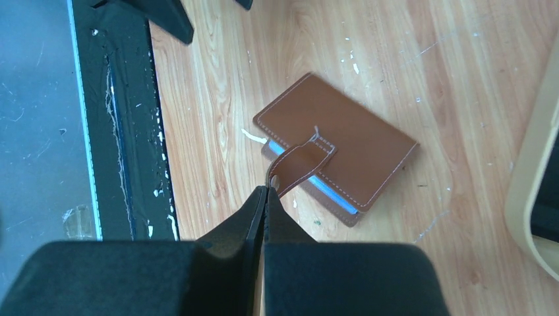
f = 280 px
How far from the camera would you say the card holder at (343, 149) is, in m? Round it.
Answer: I'd say 0.20 metres.
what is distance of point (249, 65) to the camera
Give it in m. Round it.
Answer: I'd estimate 0.27 metres.
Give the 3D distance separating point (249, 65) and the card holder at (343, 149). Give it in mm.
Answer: I get 132 millimetres.
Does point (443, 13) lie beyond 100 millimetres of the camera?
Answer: Yes
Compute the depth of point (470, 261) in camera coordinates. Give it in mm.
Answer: About 199 millimetres.
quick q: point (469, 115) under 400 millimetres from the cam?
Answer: Yes
